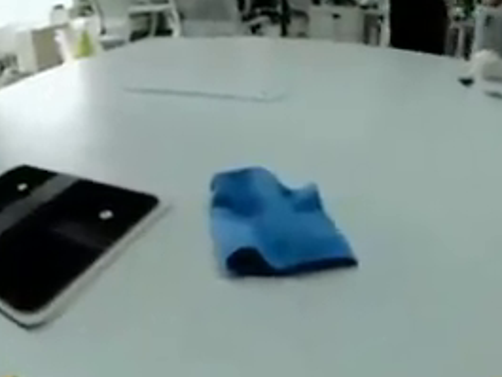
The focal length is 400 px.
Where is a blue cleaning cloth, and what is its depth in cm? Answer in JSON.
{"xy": [271, 230], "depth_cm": 27.3}
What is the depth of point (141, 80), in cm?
73.5
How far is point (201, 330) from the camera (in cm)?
22.1
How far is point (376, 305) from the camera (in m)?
0.229
